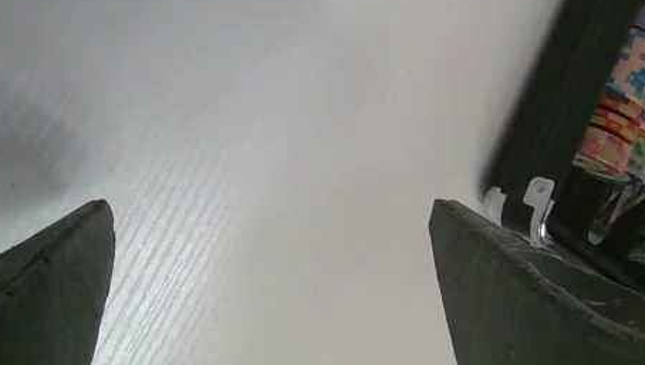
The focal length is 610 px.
- Say the depth of point [408, 303].
- ~29 centimeters
- In this picture, how far from the camera is point [41, 196]?
- ~15 centimeters
- What is the depth value of point [419, 23]?
- ~23 centimeters
- Tell me the distance between the camera and point [117, 333].
- ~18 centimeters
- distance point [408, 303] and point [419, 23]
- ~13 centimeters
- Can you tell how far point [7, 360] is from the camera?
- ~9 centimeters
- How far back from the lens is point [328, 158]?
- ~22 centimeters
